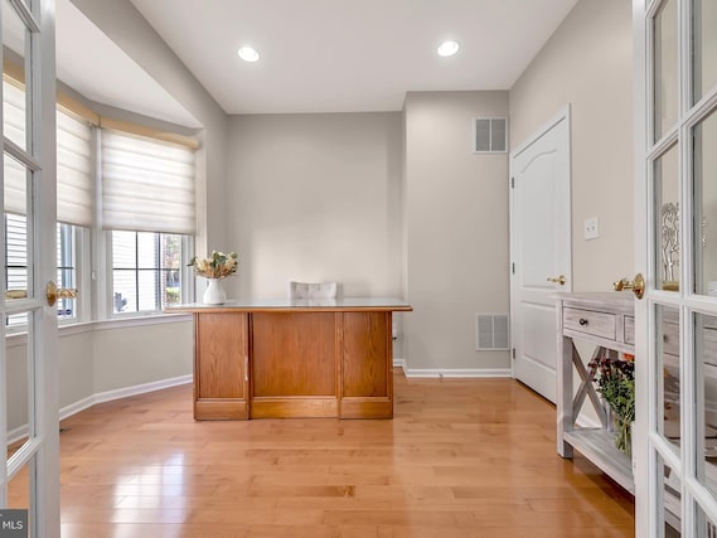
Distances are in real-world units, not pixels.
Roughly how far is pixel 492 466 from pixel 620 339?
908 mm

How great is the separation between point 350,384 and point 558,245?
179 cm

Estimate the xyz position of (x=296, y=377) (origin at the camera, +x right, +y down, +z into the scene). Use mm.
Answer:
(-436, 760, 2771)

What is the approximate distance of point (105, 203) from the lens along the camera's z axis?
321 centimetres

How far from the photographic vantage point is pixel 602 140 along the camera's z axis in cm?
242

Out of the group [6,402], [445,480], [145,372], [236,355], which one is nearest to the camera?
[6,402]

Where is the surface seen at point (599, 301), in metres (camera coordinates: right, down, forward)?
(1.06, 0.14, 1.79)

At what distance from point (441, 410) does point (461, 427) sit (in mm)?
337

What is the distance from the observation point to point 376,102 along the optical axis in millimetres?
4079

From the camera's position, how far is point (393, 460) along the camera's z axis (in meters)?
2.12

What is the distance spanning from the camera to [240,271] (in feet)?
14.1

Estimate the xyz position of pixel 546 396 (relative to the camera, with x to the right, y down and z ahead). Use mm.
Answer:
(1453, 987, 3139)

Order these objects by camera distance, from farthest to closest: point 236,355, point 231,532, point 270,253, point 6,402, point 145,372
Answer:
point 270,253
point 145,372
point 236,355
point 231,532
point 6,402

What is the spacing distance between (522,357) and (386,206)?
6.61ft

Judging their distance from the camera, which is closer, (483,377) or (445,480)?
(445,480)

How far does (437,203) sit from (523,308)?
1.22m

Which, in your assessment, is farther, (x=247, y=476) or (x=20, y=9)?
(x=247, y=476)

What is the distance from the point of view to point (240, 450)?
224 cm

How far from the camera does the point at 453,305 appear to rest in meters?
3.84

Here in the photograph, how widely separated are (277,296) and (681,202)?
12.7ft

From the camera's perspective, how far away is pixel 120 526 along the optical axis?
5.13 ft

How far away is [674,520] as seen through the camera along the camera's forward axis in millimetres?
871

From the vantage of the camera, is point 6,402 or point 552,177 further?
point 552,177
